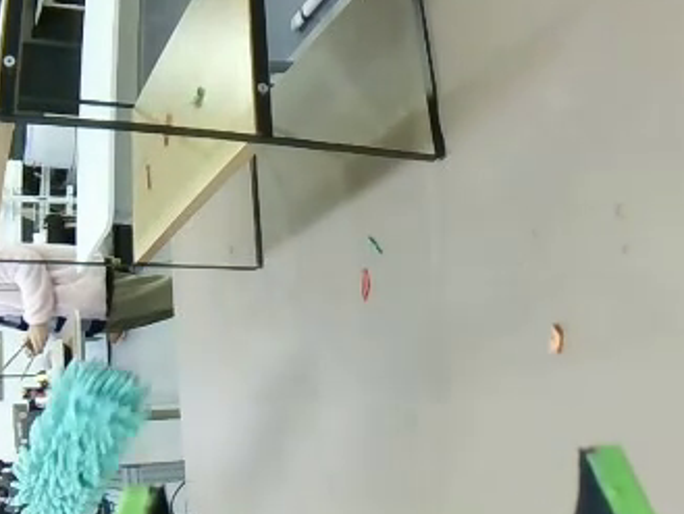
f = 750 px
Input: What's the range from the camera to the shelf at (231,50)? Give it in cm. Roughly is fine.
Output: That's 56cm.
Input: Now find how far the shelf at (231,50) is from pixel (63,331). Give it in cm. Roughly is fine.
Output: ~208cm
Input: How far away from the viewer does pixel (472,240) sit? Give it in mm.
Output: 555mm, roughly.
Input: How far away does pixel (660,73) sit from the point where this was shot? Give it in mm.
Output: About 399mm from the camera.
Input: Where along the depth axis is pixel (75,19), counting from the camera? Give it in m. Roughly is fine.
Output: Estimated at 5.98m.
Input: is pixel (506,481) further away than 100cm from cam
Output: No.
